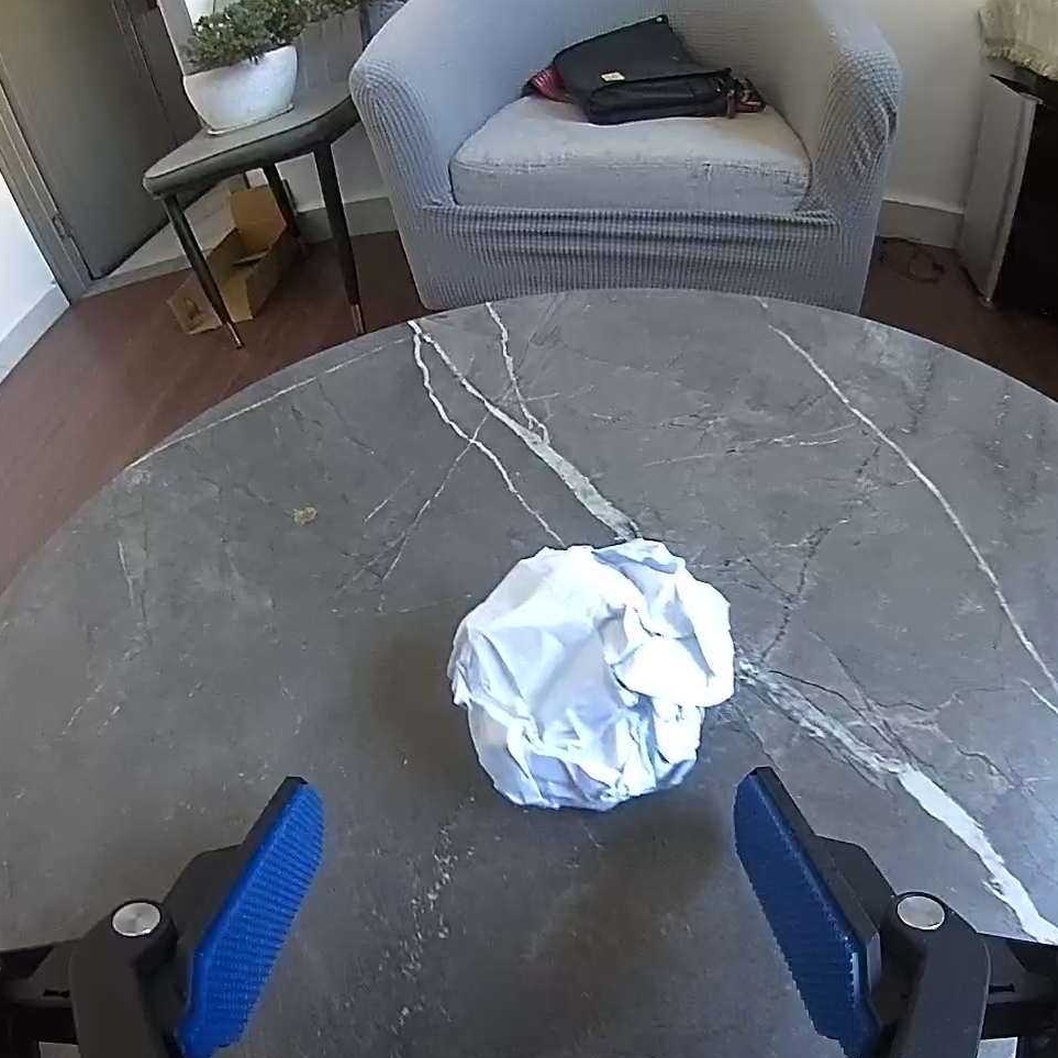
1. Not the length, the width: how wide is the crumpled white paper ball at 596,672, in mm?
around 49 mm
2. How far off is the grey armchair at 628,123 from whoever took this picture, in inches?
around 30.7 in
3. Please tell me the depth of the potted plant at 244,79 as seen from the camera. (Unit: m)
around 0.844 m
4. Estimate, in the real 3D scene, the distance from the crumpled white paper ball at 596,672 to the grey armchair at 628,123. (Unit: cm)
around 97.5 cm
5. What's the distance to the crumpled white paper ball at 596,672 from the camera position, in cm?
around 10.4 cm
